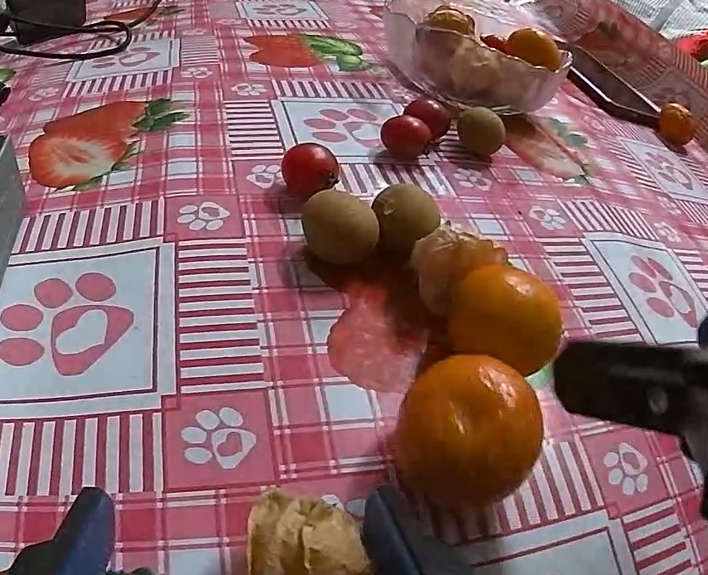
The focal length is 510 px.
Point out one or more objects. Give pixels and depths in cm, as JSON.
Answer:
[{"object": "peeled citrus", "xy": [453, 267], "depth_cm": 15.6}]

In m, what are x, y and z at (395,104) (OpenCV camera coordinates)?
(0.028, -0.107, 0.287)

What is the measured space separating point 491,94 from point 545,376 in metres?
0.188

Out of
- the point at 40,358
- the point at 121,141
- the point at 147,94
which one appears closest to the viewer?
the point at 40,358

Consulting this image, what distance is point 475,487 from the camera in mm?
110

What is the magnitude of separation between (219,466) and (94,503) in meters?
0.038

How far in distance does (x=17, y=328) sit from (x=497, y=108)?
278 mm

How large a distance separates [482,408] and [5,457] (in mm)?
125

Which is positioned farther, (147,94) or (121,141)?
(147,94)

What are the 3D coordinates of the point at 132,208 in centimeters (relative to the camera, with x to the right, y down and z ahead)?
(-8.6, -3.4, 18.8)

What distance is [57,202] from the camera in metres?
0.187

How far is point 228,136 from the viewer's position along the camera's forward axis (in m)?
0.235

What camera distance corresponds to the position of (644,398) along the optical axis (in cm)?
9.7

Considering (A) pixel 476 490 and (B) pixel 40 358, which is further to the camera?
(B) pixel 40 358

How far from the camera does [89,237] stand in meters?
0.174

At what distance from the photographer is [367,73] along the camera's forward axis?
31.9 centimetres

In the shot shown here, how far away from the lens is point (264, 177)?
21.3 cm

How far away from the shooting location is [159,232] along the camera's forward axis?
0.179m
